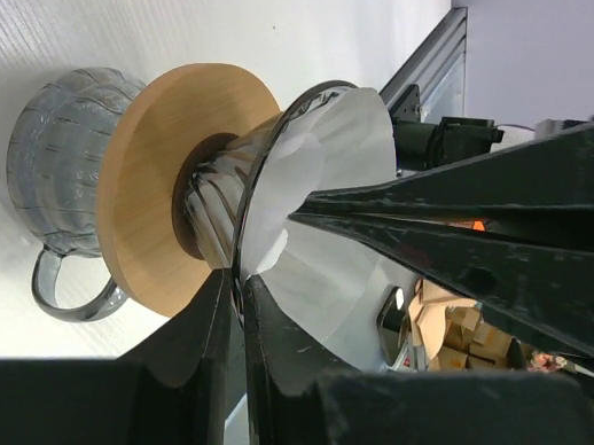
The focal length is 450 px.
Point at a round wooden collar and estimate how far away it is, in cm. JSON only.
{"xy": [197, 101], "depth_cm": 18.5}
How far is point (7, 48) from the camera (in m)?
0.222
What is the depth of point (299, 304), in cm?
20.9
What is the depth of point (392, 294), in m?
0.755
